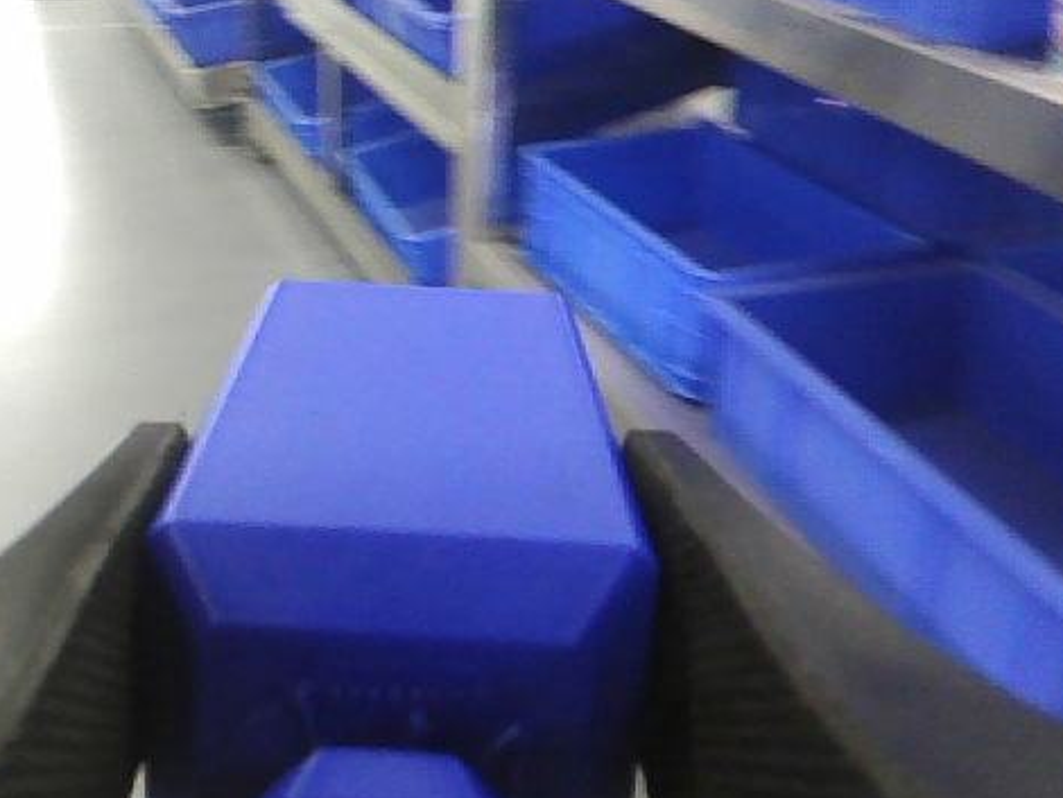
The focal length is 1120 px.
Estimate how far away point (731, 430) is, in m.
1.133
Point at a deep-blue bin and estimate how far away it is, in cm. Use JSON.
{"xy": [607, 222], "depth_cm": 137.5}
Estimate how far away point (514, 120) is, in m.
1.638
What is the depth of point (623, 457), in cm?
11.6
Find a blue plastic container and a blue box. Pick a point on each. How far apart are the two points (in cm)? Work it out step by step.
Blue plastic container: at (401, 550), depth ≈ 9.5 cm
Blue box: at (935, 193), depth ≈ 126.6 cm
Difference in the image plane ≈ 59.3 cm
Depth difference = 126.6 - 9.5 = 117.1 cm
Distance = √(difference in the image plane² + depth difference²) = √(59.3² + 117.1²) = 131.3 cm
